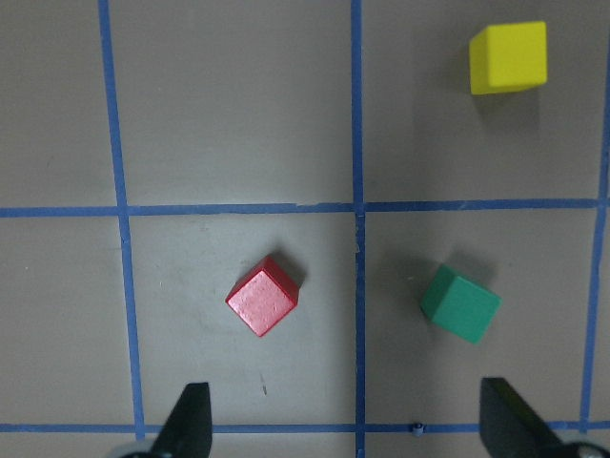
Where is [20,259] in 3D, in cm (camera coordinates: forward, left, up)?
(45.8, 29.8, -2.9)

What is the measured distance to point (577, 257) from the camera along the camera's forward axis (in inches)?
17.69

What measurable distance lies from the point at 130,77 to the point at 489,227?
38.4cm

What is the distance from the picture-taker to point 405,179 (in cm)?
44.0

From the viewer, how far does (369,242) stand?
450 mm

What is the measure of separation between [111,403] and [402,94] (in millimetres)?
445

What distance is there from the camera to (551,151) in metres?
0.433

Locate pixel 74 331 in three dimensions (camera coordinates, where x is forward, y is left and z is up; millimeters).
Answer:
(469, 247, -107)

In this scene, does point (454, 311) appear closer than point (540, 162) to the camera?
Yes

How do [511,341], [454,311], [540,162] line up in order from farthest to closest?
[511,341] > [540,162] > [454,311]

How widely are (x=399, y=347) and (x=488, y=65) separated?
0.285m

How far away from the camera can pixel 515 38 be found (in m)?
0.372

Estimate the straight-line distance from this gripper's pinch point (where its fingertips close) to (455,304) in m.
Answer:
0.273

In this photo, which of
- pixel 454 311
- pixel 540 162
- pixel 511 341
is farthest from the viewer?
pixel 511 341

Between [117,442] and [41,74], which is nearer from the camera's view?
[41,74]

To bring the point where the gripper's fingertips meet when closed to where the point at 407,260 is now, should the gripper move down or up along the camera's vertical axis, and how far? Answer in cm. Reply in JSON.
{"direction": "up", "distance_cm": 2.8}

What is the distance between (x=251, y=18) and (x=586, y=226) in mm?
389

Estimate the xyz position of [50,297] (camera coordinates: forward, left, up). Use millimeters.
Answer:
(464, 271, -70)

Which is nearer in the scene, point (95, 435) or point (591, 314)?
point (591, 314)

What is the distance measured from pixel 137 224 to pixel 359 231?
8.91 inches

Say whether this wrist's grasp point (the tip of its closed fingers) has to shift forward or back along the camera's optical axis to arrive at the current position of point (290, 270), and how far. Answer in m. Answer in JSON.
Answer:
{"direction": "forward", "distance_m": 0.296}

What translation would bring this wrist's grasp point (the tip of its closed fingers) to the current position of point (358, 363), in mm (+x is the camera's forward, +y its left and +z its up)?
(310, -42, -83)

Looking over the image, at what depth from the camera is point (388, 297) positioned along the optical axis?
459 millimetres

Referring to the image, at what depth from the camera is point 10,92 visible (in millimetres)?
432

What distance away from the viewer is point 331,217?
447 millimetres

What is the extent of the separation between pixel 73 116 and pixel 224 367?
297mm

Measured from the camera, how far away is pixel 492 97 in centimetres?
42.7
